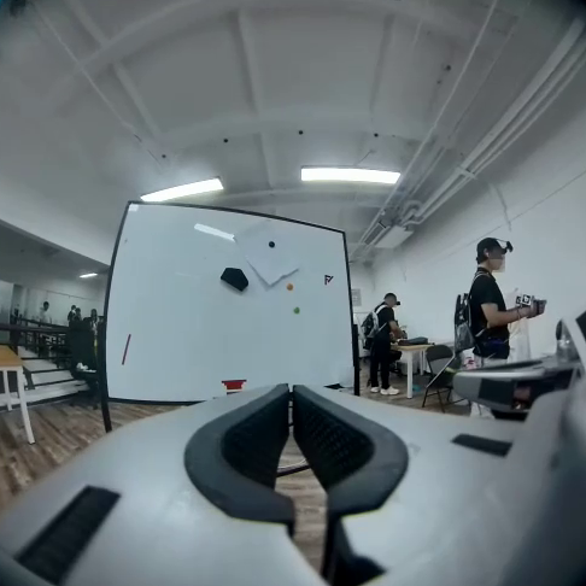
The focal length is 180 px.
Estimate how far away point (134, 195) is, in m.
2.61
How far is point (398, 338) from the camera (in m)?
2.76
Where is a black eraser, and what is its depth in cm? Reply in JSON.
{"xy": [235, 279], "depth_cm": 76.2}
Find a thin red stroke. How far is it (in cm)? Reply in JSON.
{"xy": [127, 347], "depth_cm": 56.9}
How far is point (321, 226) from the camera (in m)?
1.04
